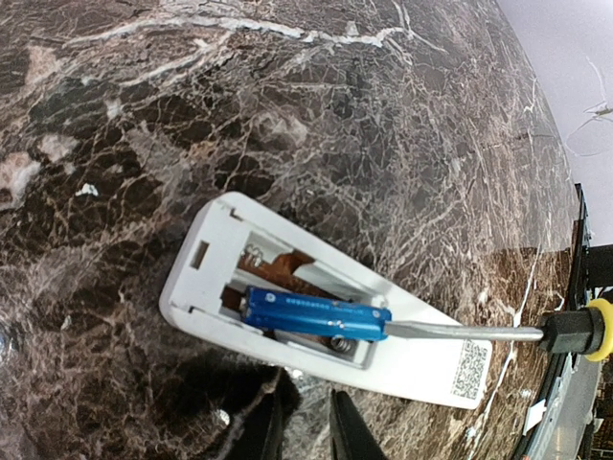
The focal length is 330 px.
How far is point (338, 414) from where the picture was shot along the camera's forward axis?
7.6cm

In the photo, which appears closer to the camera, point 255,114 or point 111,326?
point 111,326

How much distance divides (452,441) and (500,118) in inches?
9.87

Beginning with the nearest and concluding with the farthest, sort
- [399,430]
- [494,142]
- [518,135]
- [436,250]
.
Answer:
[399,430]
[436,250]
[494,142]
[518,135]

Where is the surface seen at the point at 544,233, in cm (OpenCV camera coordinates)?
(24.8, 0.2, 26.8)

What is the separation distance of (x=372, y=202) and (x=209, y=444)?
0.11 metres

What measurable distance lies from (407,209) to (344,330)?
7.9 cm

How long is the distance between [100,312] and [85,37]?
0.276ft

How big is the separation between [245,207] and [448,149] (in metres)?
0.14

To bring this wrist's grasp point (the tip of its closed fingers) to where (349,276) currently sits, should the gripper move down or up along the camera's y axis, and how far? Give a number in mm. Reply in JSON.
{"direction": "up", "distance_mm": 41}

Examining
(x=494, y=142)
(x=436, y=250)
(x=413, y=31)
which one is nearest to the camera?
(x=436, y=250)

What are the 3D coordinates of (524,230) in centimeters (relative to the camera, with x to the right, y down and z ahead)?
(18.9, -0.1, 23.1)

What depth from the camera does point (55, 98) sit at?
71 mm

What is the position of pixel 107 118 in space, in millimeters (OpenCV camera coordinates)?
(-55, -32, 80)

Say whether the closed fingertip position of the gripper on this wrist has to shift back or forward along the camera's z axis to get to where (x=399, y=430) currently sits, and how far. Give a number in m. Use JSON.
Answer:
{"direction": "forward", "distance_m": 0.033}

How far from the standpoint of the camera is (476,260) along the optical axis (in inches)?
6.86

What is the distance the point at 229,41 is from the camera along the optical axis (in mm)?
105

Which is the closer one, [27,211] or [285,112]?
[27,211]

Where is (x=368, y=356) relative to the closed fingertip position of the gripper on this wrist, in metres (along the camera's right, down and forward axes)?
(0.019, -0.016, 0.001)

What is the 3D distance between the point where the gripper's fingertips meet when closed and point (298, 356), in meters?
0.03

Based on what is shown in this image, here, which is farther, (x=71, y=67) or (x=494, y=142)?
(x=494, y=142)

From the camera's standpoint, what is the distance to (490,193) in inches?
7.80

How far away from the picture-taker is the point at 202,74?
98 mm

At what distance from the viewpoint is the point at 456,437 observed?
0.15 metres

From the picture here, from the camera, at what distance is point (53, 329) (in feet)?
0.21

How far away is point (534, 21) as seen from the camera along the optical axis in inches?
14.92

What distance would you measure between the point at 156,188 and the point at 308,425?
0.09 m
